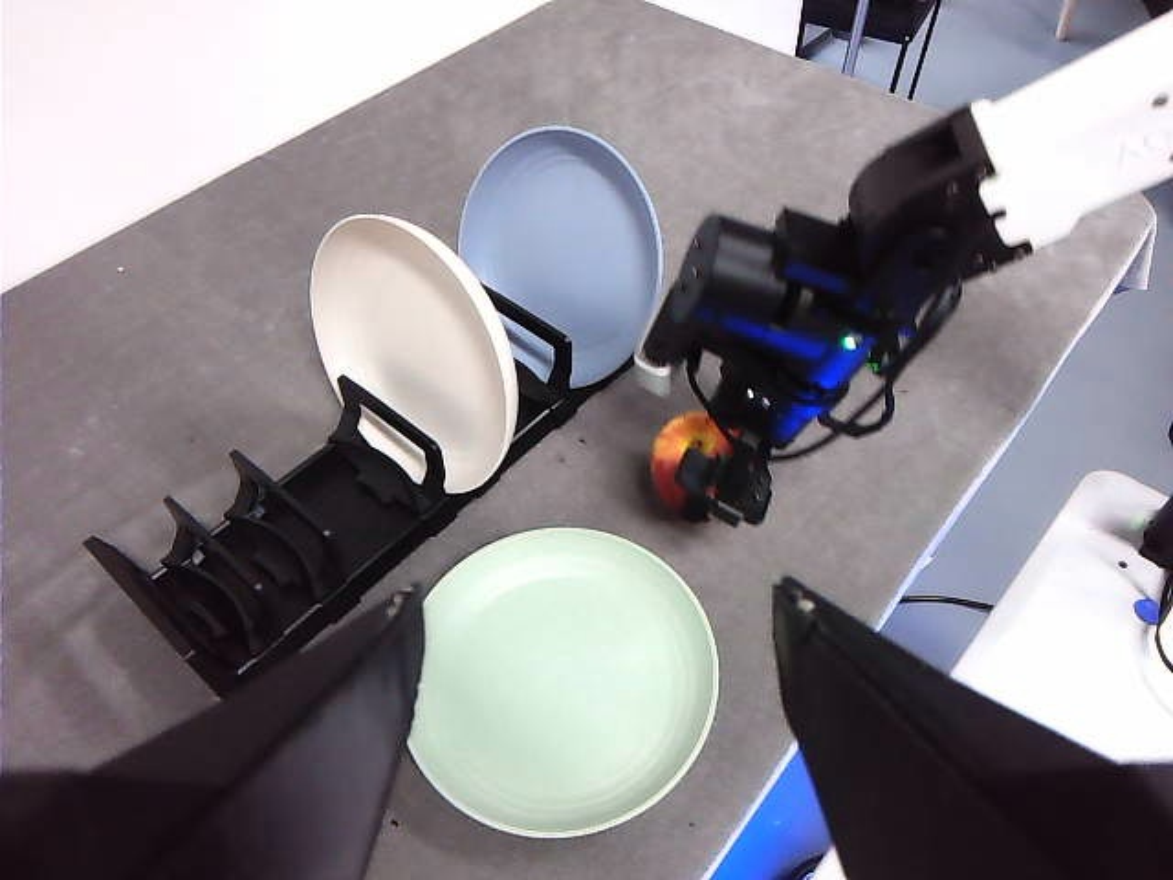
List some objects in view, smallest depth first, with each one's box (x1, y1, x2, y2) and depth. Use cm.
1. light green plate: [409, 528, 718, 838]; 53.9 cm
2. black dish rack: [84, 288, 621, 695]; 57.6 cm
3. white plate: [310, 214, 517, 493]; 59.2 cm
4. blue plate: [458, 126, 663, 387]; 66.2 cm

